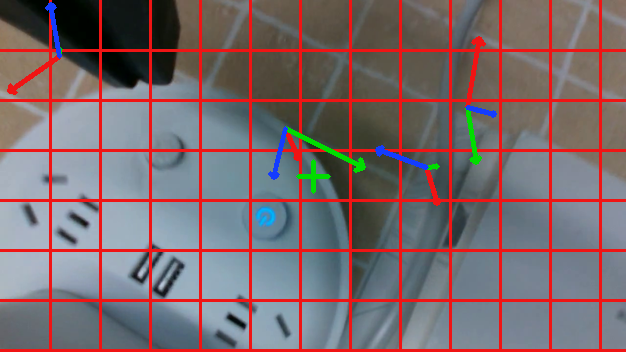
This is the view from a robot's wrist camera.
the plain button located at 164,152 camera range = 153 millimeters
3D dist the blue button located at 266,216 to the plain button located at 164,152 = 41 millimeters
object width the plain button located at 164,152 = 13 millimeters
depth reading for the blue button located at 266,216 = 152 millimeters
